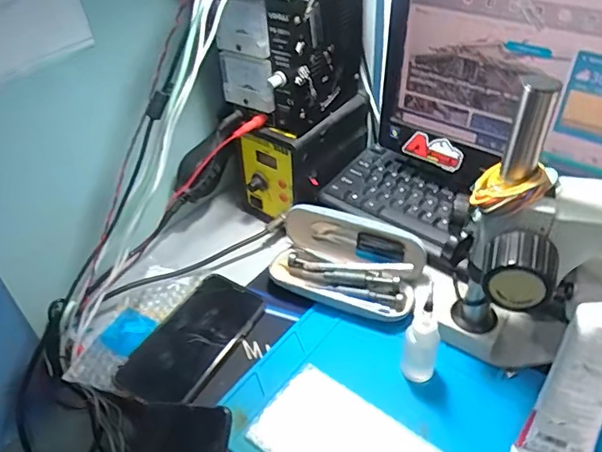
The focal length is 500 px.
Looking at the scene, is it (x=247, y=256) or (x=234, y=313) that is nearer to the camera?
(x=234, y=313)

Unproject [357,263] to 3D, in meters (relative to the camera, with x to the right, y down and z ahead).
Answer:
(0.062, 0.041, 0.546)

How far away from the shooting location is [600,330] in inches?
13.98

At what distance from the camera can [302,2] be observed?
47.0cm

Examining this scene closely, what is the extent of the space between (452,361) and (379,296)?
9.7 centimetres

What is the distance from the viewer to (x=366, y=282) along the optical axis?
1.738 feet

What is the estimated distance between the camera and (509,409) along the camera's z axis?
17.57 inches

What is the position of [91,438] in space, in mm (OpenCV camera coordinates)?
(-260, 263, 620)

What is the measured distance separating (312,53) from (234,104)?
0.105 metres

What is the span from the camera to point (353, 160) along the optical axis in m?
0.645

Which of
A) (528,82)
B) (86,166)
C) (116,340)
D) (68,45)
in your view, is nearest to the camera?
(528,82)

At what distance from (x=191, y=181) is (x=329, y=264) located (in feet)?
0.574

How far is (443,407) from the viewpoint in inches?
17.99

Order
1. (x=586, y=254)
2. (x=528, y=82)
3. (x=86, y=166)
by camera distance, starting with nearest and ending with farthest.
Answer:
(x=528, y=82), (x=586, y=254), (x=86, y=166)

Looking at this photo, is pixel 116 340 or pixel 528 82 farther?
pixel 116 340

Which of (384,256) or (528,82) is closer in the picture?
(528,82)

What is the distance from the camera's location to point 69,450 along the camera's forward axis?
607mm

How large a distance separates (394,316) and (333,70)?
0.275 m

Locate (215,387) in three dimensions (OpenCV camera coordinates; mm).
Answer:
(-80, 152, 471)

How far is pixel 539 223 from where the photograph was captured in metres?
0.369

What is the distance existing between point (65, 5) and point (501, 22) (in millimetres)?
386

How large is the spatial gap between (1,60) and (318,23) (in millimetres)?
289

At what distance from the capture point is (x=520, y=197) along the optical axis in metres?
0.366
